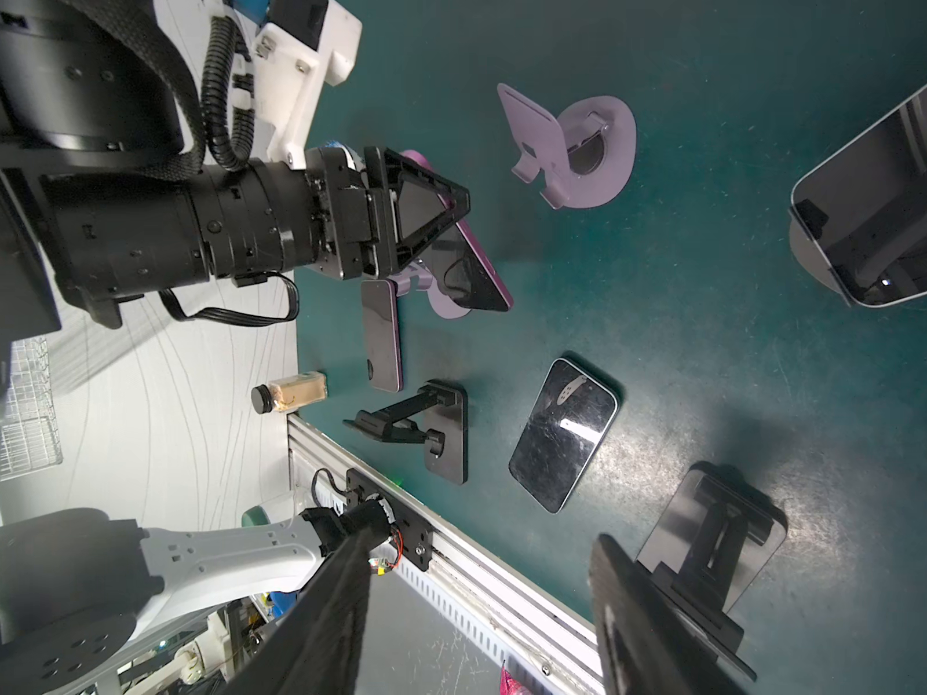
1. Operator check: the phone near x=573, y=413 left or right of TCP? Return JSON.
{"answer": "right"}
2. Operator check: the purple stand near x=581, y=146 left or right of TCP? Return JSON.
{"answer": "right"}
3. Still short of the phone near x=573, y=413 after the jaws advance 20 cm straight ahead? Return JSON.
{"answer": true}
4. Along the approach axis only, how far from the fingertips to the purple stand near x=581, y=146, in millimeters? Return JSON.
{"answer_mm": 307}
